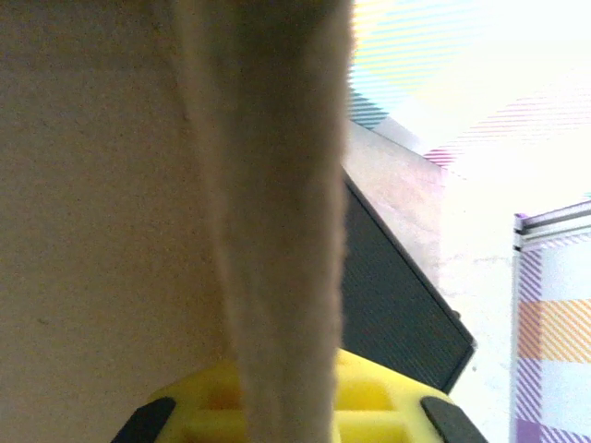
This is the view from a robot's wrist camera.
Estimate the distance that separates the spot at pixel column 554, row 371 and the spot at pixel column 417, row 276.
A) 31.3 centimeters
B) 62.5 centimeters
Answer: A
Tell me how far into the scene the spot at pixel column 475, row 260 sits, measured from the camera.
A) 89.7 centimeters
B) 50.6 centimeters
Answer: B
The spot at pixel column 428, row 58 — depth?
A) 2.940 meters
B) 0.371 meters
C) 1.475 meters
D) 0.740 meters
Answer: B
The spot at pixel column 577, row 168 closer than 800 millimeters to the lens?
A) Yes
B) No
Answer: A
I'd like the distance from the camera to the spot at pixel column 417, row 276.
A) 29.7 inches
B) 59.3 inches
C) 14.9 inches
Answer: C
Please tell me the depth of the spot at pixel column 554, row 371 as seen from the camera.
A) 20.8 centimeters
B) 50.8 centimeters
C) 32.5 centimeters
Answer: B
